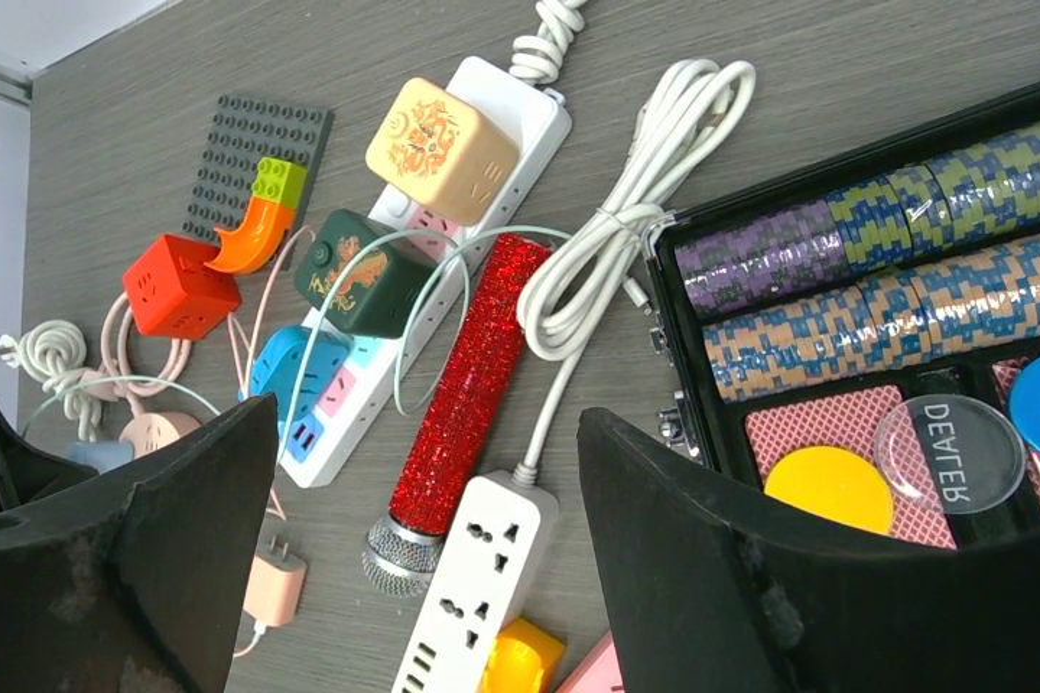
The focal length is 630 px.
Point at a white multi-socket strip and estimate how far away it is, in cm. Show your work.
Pixel: (504, 520)
Edges: (434, 575), (519, 609)
Size in pixels = √((519 − 434)² + (609 − 575)²) = 92 px
Real size ≈ 5.3 cm
Distance from the camera = focal length × real size ÷ size in pixels = 630 × 5.3 ÷ 92 = 36.3 cm
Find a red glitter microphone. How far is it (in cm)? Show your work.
Pixel: (406, 534)
Edges: (384, 592), (526, 241)
Size in pixels = √((526 − 384)² + (592 − 241)²) = 379 px
Real size ≈ 22.3 cm
Distance from the camera = focal length × real size ÷ size in pixels = 630 × 22.3 ÷ 379 = 37.1 cm
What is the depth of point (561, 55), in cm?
37.6
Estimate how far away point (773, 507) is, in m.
0.087
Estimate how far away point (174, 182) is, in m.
0.578
